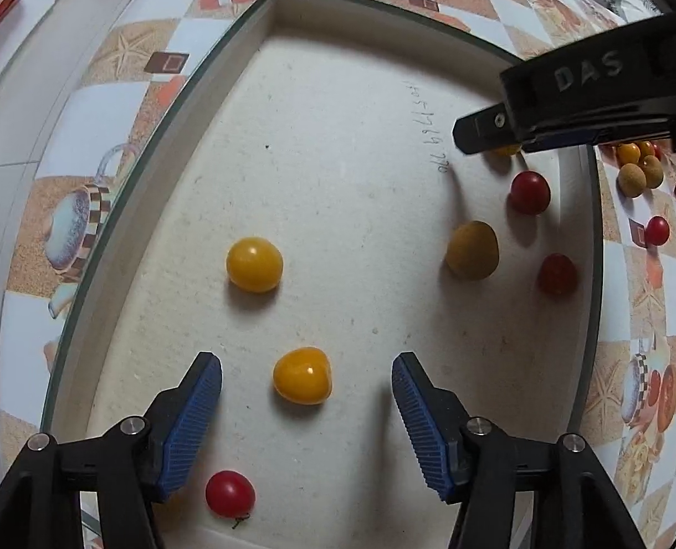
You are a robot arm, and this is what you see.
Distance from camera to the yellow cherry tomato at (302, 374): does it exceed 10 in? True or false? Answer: False.
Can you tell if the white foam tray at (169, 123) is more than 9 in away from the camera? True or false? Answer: False.
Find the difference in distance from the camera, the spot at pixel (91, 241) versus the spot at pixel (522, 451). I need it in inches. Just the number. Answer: 2.4
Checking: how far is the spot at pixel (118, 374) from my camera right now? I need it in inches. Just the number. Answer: 4.9
